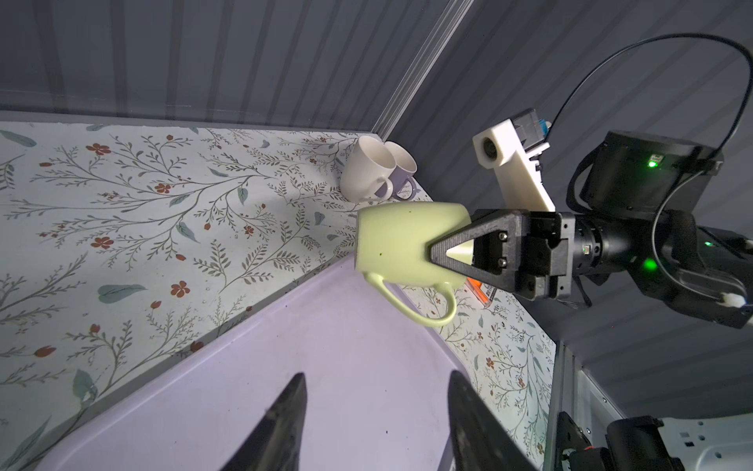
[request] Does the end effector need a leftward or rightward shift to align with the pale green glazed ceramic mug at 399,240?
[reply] Right.
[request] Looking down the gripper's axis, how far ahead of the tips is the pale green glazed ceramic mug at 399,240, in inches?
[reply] 5.7 in.
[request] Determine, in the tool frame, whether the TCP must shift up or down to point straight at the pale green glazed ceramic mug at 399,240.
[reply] Down.
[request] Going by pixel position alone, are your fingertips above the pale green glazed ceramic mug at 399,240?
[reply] No.
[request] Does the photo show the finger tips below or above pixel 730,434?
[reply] Above.
